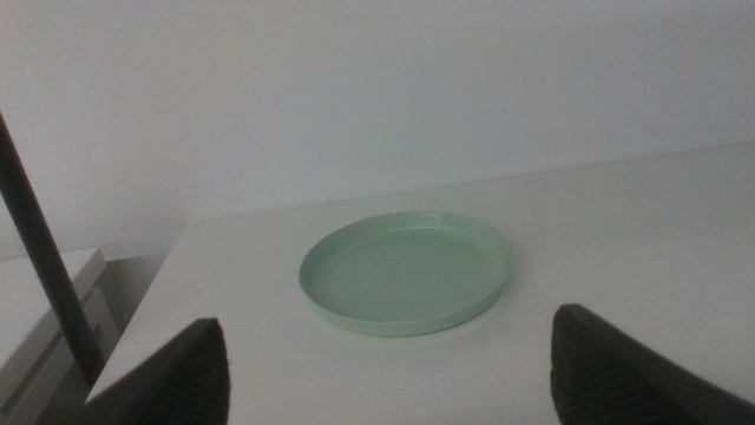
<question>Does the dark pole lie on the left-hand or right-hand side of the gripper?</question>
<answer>I'm going with left.</answer>
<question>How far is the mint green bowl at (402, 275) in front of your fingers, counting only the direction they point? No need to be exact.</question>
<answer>About 31 cm.</answer>
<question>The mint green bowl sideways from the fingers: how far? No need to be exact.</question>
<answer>About 2 cm to the right, I think.</answer>
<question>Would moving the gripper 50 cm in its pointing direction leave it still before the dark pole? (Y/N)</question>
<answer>N.</answer>
